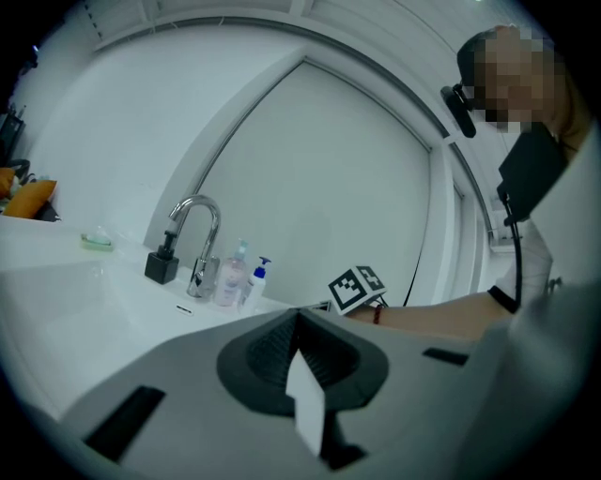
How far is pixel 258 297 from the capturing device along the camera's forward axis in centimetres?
35.6

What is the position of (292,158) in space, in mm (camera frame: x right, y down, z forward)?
(-29, -414, 676)

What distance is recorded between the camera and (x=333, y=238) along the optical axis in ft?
2.37

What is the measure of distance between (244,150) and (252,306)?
691 mm

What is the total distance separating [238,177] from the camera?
60.6 centimetres

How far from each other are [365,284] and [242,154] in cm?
74.1

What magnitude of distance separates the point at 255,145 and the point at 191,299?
0.72 metres

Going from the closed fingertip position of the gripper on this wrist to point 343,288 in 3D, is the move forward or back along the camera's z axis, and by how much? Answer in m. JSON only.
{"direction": "forward", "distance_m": 0.110}

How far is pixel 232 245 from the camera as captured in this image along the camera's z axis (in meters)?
0.59

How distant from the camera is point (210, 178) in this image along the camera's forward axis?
57.2 cm

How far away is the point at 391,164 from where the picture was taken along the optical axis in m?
0.87

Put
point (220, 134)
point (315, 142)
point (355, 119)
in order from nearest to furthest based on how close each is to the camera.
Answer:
1. point (220, 134)
2. point (315, 142)
3. point (355, 119)

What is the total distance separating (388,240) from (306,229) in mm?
564

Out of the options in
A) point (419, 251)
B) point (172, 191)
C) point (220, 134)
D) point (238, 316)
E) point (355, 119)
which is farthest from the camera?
point (419, 251)

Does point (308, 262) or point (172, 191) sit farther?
point (308, 262)

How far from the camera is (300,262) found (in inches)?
26.51

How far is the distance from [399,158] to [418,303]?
1141mm

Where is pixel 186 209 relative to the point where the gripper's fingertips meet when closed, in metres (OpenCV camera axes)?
(-0.235, -0.113, 0.132)

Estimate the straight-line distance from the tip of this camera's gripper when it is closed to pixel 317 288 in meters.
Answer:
0.62

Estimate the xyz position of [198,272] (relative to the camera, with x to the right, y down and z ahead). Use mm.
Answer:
(-265, 90, 327)

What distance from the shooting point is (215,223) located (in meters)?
0.34

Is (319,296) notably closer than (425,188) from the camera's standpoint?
Yes

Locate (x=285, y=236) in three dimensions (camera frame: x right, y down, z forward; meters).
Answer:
(-0.057, -0.009, 0.658)

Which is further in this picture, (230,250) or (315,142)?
(315,142)

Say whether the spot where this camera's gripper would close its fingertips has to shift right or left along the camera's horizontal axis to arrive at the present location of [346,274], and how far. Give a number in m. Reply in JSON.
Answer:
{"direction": "right", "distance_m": 0.072}

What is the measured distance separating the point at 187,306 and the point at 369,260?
86.2 centimetres

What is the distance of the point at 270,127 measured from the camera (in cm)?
65.0
